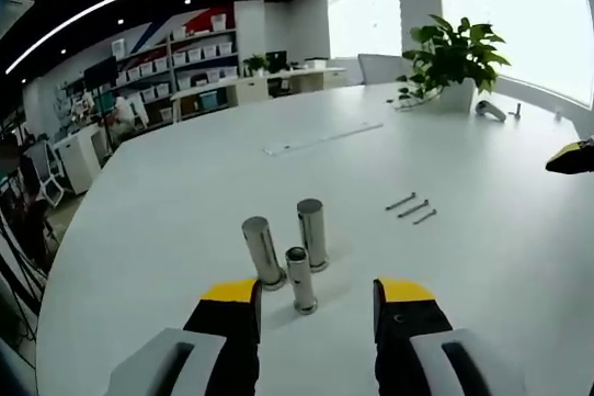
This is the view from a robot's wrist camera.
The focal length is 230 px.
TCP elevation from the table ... 5.9 cm
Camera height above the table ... 16.8 cm
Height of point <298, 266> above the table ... 5.8 cm
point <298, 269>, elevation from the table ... 5.5 cm
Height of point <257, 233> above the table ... 6.2 cm
